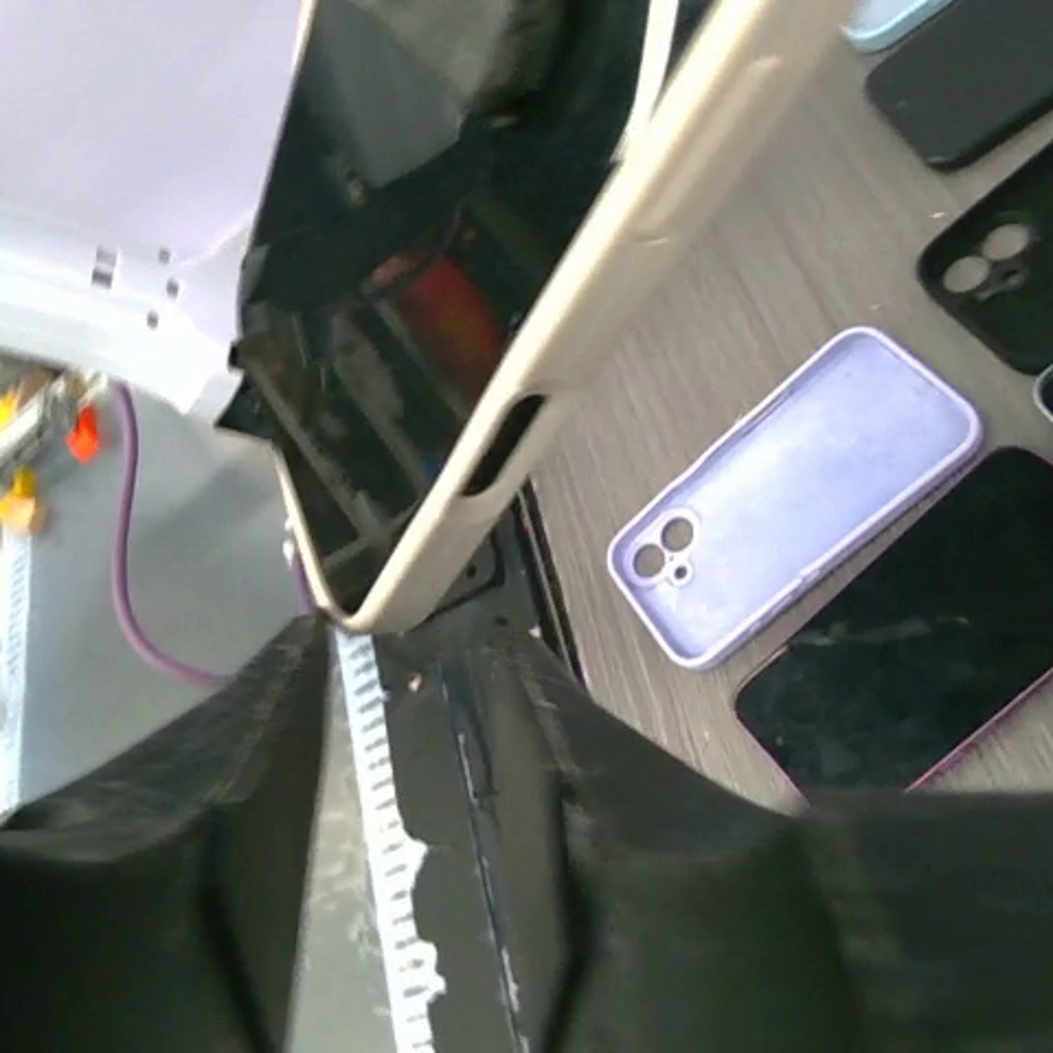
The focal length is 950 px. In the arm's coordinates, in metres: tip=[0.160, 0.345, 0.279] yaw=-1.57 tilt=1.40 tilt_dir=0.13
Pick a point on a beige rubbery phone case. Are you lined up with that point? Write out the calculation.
Beige rubbery phone case: pixel (657, 218)
Where the gripper would land if lowered vertically: (407, 636)
Gap right in the picture: about 0.068 m
Gap up in the picture: about 0.008 m
Picture right, in the arm's axes = (cos(yaw), sin(yaw)) = (cos(-1.57), sin(-1.57)) = (0.001, -1.000)
Picture up, in the arm's axes = (-sin(yaw), cos(yaw)) = (1.000, 0.001)
Move = gap right * picture right + gap up * picture up = 0.068 * (0.001, -1.000) + 0.008 * (1.000, 0.001) = (0.008, -0.068) m
New position = tip + move = (0.160, 0.345) + (0.008, -0.068) = (0.168, 0.277) m
Distance to move = sqrt(0.008^2 + (-0.068)^2) = 0.068 m
Lined up (within 0.02 m)? 0.068 >= 0.02, so no
